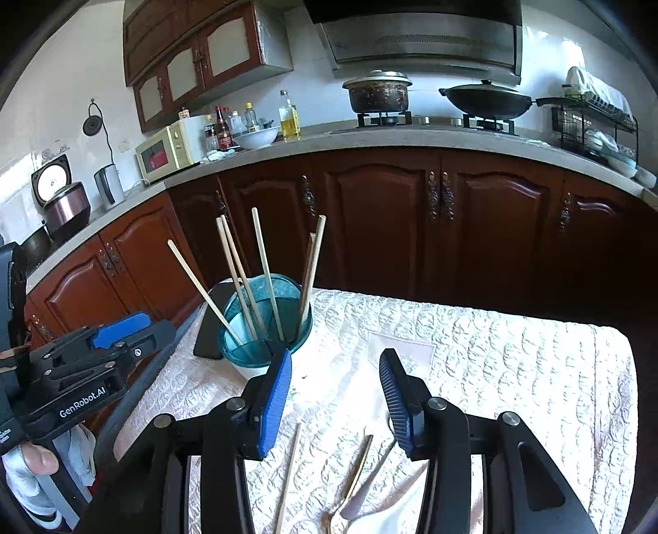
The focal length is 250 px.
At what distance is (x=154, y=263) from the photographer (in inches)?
39.75

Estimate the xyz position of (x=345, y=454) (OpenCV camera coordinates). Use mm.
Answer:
(16, 195, 259)

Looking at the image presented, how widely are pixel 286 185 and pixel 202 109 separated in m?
1.194

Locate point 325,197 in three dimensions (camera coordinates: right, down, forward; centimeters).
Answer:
(-2.0, -30.9, 79.4)

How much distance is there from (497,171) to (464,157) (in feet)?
0.342

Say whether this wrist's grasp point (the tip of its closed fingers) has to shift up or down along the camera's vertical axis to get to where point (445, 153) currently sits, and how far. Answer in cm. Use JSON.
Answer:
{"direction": "up", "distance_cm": 41.8}

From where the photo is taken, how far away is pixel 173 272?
1.135 metres

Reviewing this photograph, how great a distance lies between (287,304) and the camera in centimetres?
33.3

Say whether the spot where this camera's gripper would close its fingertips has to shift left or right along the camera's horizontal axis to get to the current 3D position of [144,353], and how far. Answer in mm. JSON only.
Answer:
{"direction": "left", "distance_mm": 127}

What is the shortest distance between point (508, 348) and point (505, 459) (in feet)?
1.025

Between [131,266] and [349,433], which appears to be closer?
[349,433]

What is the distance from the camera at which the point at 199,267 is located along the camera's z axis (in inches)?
50.61

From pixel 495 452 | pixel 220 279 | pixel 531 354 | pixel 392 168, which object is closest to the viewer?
pixel 495 452

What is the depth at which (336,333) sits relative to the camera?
39.7 cm

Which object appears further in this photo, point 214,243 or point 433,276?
point 214,243

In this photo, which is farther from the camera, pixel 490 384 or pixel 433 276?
pixel 433 276

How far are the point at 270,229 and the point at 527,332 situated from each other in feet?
2.955

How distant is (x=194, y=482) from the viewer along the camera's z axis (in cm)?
22.6

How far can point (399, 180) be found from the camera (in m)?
0.676

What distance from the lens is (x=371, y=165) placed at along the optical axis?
0.676 metres

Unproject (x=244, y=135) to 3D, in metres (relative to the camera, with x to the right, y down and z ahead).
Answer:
(-0.317, -0.572, 0.763)

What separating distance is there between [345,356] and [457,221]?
0.567m

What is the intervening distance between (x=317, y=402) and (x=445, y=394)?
0.571 ft

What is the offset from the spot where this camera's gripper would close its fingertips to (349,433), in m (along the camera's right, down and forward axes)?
(0.021, 0.140, 0.152)

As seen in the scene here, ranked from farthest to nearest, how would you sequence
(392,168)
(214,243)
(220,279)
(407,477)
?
(220,279), (214,243), (392,168), (407,477)

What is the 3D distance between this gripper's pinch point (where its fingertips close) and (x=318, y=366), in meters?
0.258

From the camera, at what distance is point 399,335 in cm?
35.9
